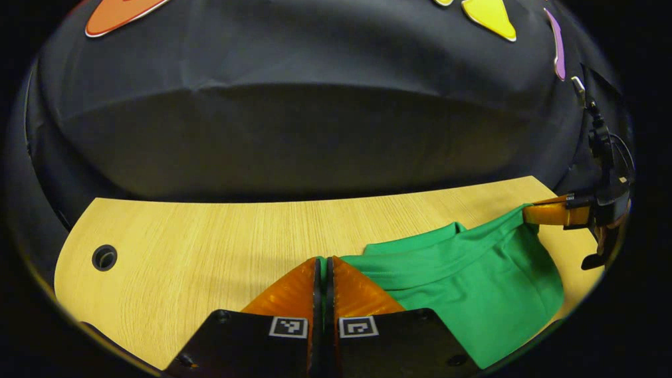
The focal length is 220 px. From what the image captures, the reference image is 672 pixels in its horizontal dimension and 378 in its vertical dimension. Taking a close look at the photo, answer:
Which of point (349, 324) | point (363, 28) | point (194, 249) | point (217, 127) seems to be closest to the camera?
point (349, 324)

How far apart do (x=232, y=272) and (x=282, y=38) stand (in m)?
0.28

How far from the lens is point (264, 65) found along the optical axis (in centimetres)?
14.7

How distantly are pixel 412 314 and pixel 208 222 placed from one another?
0.918ft

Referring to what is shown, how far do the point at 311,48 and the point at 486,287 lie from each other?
1.141 ft

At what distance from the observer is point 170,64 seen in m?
0.12

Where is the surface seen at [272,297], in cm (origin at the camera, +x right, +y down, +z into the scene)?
(-3.1, 6.3, 9.1)

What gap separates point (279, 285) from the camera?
10.2 centimetres

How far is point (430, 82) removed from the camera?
0.613 ft

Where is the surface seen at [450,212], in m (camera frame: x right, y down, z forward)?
(0.188, 0.047, 0.311)

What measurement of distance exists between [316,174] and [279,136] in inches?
2.65

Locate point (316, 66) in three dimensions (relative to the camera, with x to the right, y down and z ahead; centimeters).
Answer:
(-1.6, -12.4, 15.9)

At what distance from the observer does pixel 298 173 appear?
234 millimetres

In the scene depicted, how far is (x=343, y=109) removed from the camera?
0.19m

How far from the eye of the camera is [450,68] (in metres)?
0.18

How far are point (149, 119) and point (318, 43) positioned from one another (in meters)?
0.19

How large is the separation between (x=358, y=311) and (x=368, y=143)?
0.19 metres

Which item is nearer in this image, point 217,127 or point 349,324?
point 349,324

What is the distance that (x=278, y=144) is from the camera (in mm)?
203

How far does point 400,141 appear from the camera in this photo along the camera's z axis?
0.23 meters

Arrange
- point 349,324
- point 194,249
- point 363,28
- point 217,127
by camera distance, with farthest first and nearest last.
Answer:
point 194,249 > point 217,127 > point 363,28 > point 349,324

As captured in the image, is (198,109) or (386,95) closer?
(198,109)

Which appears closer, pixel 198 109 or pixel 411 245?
pixel 198 109
